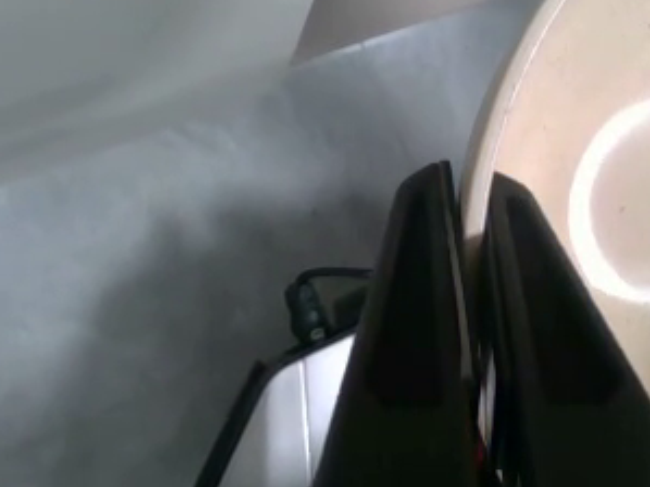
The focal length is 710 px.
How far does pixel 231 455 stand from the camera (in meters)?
0.477

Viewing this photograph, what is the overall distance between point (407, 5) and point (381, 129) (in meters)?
0.152

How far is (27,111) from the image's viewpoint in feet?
1.407

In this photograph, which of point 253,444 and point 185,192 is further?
point 185,192

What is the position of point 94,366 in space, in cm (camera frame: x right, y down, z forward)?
(-21.5, 11.7, 70.7)

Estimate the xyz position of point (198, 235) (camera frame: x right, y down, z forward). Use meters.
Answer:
(-0.121, -0.008, 0.721)

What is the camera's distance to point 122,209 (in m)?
0.699

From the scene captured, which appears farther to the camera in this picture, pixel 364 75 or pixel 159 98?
pixel 364 75

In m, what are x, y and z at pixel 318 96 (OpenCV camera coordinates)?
(-0.004, -0.151, 0.730)

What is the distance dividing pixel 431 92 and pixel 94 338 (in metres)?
0.421

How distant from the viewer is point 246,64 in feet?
1.709

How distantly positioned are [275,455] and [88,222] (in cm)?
32.4

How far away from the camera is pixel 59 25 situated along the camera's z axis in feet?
1.046

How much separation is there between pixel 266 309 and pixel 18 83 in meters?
0.410

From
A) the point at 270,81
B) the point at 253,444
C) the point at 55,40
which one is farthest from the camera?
the point at 270,81

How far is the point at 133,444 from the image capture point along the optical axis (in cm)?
72.4

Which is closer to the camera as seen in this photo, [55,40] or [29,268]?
[55,40]

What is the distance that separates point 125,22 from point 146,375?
447 millimetres

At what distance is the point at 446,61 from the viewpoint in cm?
75.6

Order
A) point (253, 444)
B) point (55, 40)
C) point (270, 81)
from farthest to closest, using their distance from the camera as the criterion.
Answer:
1. point (270, 81)
2. point (253, 444)
3. point (55, 40)

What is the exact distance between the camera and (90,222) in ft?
2.274

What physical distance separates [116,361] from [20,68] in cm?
41.4

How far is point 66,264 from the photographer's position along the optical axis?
2.278 feet
